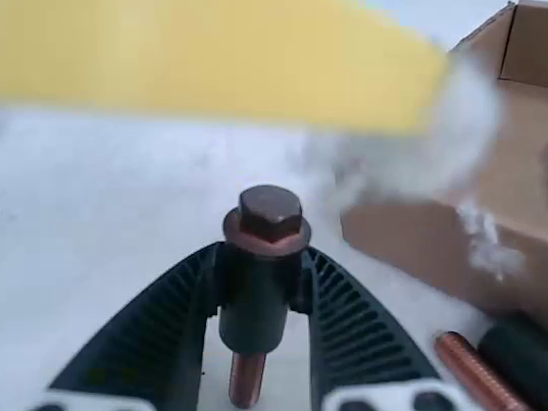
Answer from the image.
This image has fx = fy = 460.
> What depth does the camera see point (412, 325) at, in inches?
approximately 6.1 inches
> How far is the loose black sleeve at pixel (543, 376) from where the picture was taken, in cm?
approximately 12.2 centimetres
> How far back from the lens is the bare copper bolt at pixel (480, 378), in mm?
approximately 130 millimetres
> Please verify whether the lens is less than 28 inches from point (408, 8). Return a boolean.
true
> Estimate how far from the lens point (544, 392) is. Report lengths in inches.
approximately 4.7 inches
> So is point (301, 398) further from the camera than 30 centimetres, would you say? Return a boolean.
false
